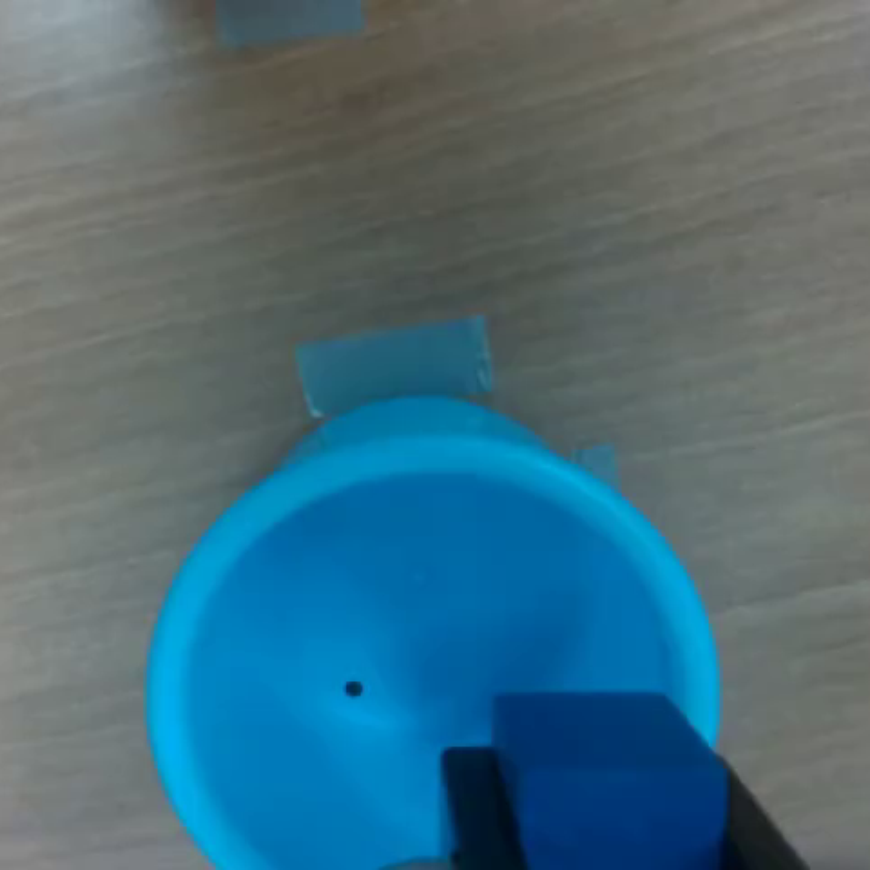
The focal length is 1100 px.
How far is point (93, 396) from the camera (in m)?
0.260
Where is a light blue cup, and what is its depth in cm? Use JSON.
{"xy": [426, 566], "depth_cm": 26.2}
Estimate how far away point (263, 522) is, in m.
0.191
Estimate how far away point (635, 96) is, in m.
0.240
